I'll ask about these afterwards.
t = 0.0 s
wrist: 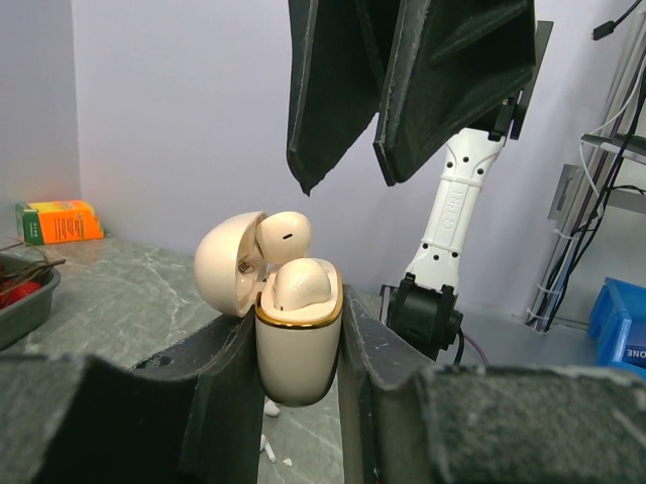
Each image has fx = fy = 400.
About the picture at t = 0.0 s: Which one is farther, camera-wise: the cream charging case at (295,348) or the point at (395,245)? I'd go with the point at (395,245).
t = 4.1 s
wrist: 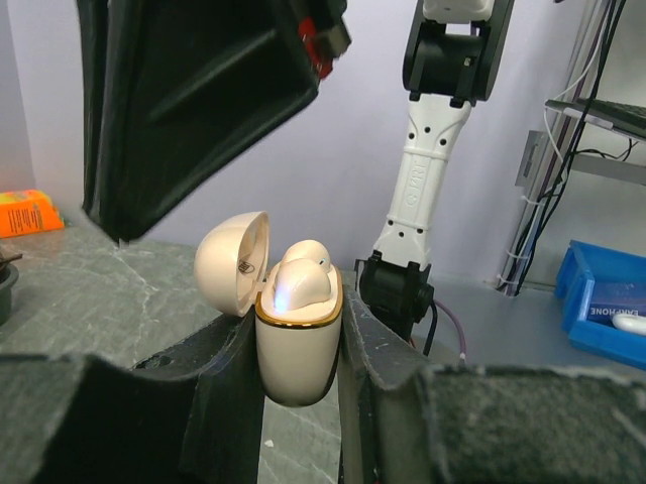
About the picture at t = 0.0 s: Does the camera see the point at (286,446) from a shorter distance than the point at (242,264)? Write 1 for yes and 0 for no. 0
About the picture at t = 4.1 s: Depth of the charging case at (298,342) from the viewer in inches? 3.7 inches.
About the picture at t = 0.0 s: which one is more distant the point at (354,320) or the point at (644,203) The point at (644,203), by depth.
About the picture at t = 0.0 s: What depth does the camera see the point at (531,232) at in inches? Close to 28.9 inches.
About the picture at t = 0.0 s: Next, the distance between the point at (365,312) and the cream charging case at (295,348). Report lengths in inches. That's roughly 1.1 inches.
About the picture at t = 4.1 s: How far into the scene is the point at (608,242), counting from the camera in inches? The point at (608,242) sits about 29.7 inches away.
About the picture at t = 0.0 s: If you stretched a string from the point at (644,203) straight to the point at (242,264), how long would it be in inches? It comes to 30.8 inches.
